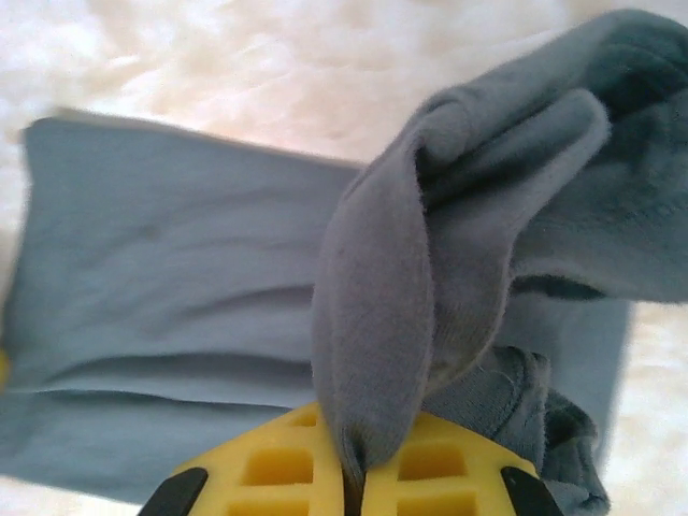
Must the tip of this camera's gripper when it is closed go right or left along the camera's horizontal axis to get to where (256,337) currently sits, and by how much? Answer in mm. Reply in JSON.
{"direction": "left", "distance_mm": 53}

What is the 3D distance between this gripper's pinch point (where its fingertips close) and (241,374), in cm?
17.1

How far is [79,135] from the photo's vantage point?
25.7 cm

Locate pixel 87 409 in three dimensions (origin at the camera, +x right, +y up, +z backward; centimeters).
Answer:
(-15.7, -9.0, -25.6)

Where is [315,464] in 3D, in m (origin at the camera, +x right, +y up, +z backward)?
(-0.005, -0.032, -0.067)

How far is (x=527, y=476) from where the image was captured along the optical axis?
2.40 inches

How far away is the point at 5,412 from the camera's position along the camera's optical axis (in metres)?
0.260

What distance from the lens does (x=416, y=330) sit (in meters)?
0.069

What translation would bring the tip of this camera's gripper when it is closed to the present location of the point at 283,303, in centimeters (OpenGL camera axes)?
(-3.6, 1.1, -15.6)

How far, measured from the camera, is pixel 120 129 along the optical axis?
25.6 cm

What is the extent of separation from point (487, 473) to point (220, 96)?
0.249 metres

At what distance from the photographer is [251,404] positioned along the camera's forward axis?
0.818 feet

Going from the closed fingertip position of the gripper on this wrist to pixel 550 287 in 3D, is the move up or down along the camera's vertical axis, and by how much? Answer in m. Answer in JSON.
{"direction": "up", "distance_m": 0.022}

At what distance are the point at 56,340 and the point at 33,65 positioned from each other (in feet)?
0.560

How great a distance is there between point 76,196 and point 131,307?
0.253 feet

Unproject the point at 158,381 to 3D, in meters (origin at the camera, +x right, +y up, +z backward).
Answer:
(-0.112, -0.071, -0.253)

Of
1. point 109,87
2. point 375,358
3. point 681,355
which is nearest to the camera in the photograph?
point 375,358

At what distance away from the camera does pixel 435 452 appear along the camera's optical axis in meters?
0.070

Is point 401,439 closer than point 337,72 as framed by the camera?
Yes

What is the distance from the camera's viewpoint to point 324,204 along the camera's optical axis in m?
0.248

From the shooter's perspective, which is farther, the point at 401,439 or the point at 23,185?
the point at 23,185

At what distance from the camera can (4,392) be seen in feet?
0.853

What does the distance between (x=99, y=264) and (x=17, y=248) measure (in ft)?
0.179

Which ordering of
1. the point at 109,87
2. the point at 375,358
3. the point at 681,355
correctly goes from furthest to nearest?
the point at 109,87
the point at 681,355
the point at 375,358

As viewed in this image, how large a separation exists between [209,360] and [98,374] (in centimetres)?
7.1

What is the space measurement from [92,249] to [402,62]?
0.217m
